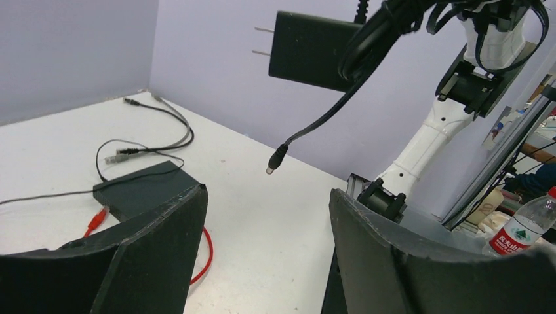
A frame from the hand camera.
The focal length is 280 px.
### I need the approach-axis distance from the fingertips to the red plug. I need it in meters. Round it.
0.12 m

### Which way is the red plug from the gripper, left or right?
left

